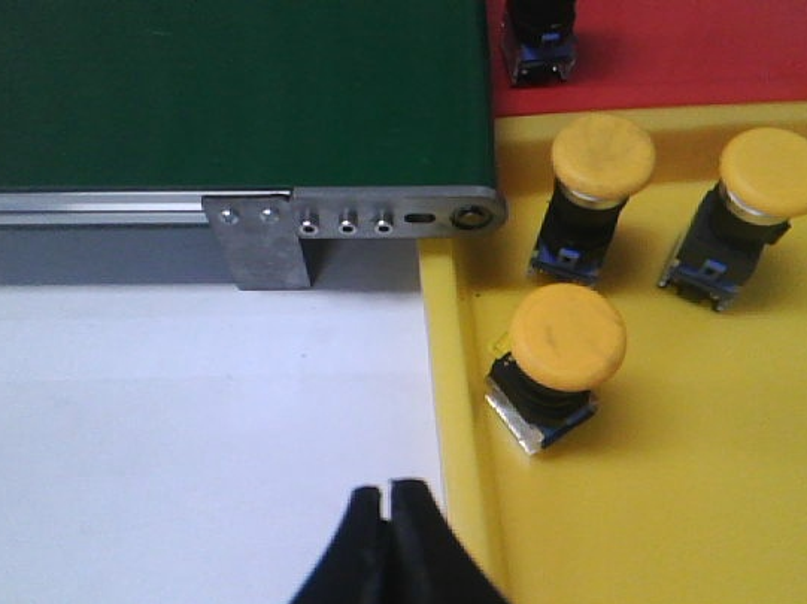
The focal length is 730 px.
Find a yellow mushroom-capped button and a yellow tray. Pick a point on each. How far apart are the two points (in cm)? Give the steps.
Yellow mushroom-capped button: at (569, 334), depth ≈ 23.7 cm
Yellow tray: at (680, 543), depth ≈ 28.1 cm
Gap in the image plane ≈ 9.5 cm
Depth gap = 28.1 − 23.7 = 4.4 cm
Straight-line distance = √(gap in the image plane² + depth gap²) = √(9.5² + 4.4²) = 10.5 cm
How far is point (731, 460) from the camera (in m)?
0.295
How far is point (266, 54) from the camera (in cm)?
30.1
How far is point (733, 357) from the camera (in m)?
0.313
